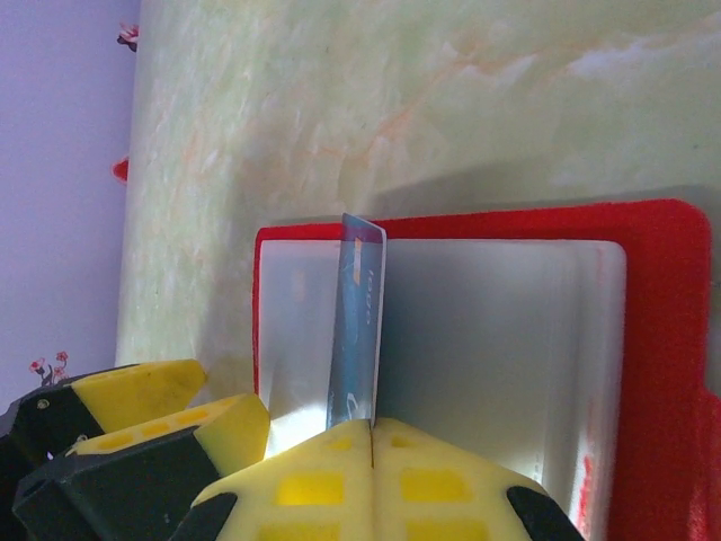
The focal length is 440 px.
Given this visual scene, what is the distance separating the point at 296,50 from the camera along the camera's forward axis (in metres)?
0.185

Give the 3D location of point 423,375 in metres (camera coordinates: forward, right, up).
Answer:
(0.109, 0.015, -0.026)

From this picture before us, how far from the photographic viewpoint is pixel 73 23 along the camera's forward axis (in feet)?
1.761

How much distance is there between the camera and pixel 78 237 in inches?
21.84

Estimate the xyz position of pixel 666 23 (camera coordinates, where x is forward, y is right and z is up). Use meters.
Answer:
(0.075, 0.052, 0.043)

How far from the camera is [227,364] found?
22.8 centimetres

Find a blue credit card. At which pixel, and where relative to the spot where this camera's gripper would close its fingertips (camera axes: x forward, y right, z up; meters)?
(358,327), offset (0.009, -0.003, 0.023)

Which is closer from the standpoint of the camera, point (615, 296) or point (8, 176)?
point (615, 296)

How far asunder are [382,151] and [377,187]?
1.1 cm

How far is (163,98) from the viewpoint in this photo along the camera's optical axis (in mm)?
377

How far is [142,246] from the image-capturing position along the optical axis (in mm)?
414

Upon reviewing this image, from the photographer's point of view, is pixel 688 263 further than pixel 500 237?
No

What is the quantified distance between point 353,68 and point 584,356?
4.68 inches

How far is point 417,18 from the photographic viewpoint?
126 millimetres

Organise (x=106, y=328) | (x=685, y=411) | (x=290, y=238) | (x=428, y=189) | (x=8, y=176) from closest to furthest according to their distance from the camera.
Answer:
1. (x=685, y=411)
2. (x=428, y=189)
3. (x=290, y=238)
4. (x=8, y=176)
5. (x=106, y=328)

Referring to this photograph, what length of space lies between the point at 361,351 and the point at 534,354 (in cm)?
3.7

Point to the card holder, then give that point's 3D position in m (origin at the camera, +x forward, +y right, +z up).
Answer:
[665, 338], at (0.071, 0.049, -0.011)

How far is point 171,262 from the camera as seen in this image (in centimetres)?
32.5

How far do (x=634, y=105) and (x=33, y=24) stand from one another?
674 millimetres
